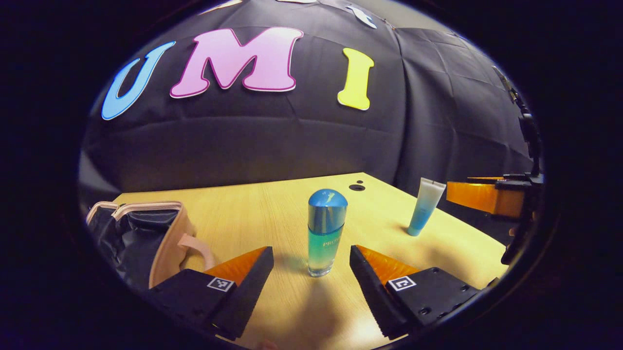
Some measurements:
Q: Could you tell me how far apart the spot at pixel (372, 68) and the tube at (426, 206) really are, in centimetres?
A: 59.3
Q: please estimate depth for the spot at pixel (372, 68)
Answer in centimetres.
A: 43.6
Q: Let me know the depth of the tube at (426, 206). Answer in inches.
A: 9.3
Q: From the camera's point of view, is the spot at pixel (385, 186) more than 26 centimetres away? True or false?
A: True.
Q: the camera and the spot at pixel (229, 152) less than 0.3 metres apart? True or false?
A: False.
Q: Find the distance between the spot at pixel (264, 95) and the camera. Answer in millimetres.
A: 356
